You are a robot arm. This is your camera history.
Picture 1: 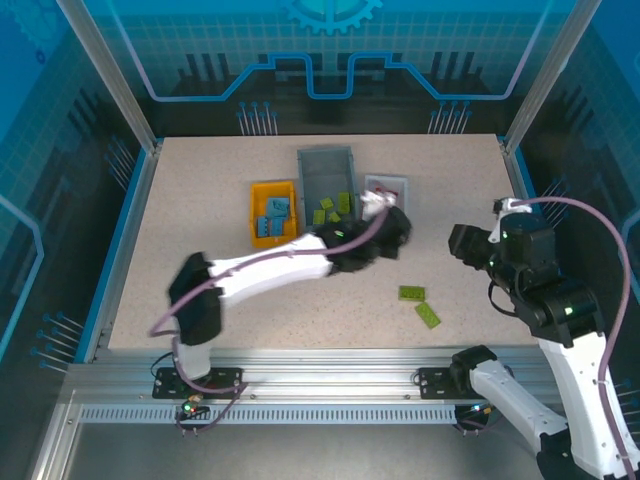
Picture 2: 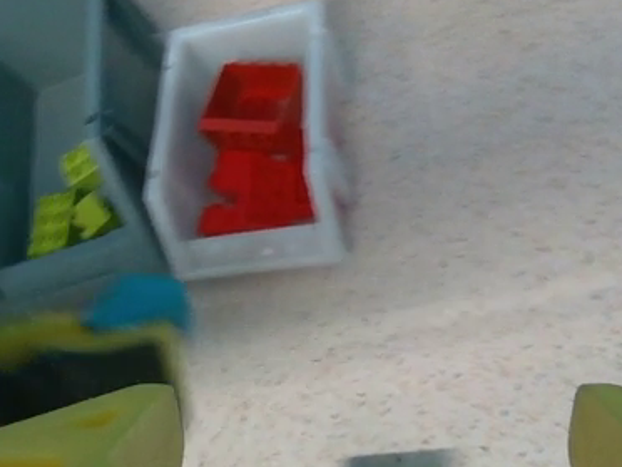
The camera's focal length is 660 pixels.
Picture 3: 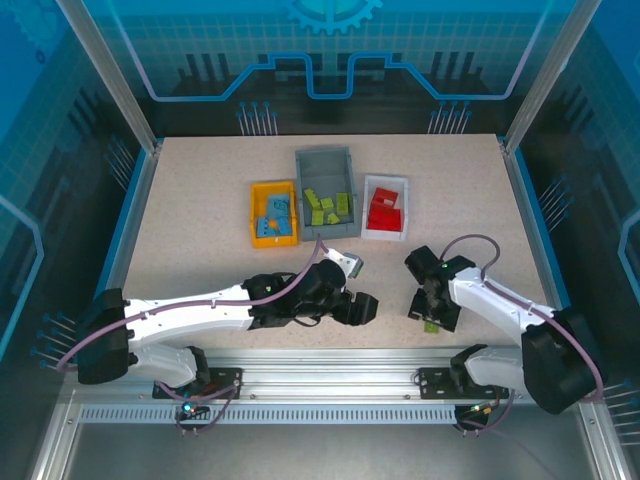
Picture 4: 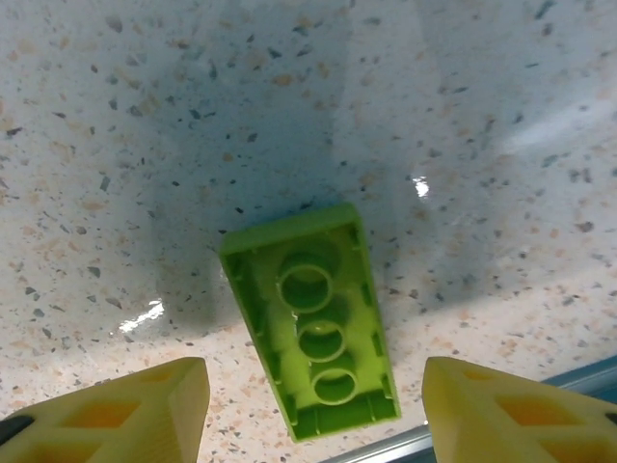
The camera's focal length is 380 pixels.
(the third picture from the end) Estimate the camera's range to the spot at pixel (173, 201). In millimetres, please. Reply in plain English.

From the lens, the spot at pixel (173, 201) is about 445 millimetres away.

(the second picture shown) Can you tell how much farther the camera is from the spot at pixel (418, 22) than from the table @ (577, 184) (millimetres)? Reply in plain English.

The camera's distance to the spot at pixel (418, 22) is greater than its distance to the table @ (577, 184) by 94 millimetres.

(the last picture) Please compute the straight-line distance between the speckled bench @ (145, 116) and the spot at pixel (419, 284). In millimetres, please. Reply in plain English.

distance from the speckled bench @ (145, 116) to the spot at pixel (419, 284) is roughly 80 millimetres

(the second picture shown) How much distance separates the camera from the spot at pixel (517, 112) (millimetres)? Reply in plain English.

The estimated depth of the spot at pixel (517, 112) from the camera is 455 millimetres.

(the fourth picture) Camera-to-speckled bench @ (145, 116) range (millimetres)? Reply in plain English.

From the lens, the speckled bench @ (145, 116) is about 81 millimetres away.

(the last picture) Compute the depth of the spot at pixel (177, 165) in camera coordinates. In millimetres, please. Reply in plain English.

The distance from the camera to the spot at pixel (177, 165) is 86 millimetres.

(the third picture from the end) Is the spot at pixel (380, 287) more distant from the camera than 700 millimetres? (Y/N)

N

